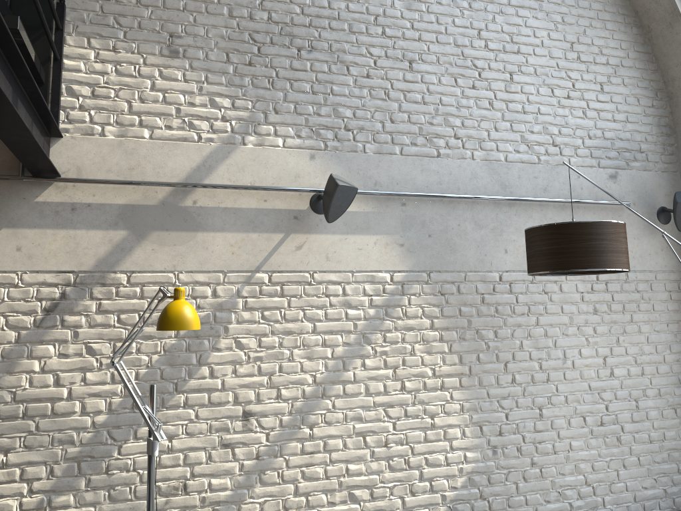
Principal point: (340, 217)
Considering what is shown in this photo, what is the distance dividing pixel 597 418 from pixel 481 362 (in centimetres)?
100

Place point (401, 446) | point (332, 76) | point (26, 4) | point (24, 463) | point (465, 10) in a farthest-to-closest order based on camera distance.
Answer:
point (465, 10)
point (332, 76)
point (401, 446)
point (26, 4)
point (24, 463)

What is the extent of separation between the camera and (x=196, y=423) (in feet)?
11.0

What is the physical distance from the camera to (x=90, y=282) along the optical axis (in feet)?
10.8

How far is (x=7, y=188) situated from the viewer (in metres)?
3.24

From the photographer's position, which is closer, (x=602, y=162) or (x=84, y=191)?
(x=84, y=191)

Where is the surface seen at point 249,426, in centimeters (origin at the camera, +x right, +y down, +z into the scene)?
(-53, 122, 344)

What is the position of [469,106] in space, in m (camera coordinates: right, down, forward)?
(0.93, -0.79, 4.23)

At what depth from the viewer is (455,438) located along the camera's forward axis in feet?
12.5

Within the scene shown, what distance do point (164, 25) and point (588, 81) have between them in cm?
319

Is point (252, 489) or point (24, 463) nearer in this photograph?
point (24, 463)

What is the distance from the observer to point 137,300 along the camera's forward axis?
3.36 metres

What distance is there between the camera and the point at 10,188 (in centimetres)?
325

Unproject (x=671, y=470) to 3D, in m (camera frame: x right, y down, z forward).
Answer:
(2.40, 1.84, 4.28)

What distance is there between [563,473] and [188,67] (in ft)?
12.0

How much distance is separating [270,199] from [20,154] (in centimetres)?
140

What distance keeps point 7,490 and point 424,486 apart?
2.36 m

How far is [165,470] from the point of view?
3268mm

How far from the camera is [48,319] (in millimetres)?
3206

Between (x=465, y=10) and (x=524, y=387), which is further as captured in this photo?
(x=465, y=10)

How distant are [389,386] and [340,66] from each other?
212cm

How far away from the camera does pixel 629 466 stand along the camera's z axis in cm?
417

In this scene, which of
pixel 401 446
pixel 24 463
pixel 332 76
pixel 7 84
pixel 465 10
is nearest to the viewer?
pixel 7 84
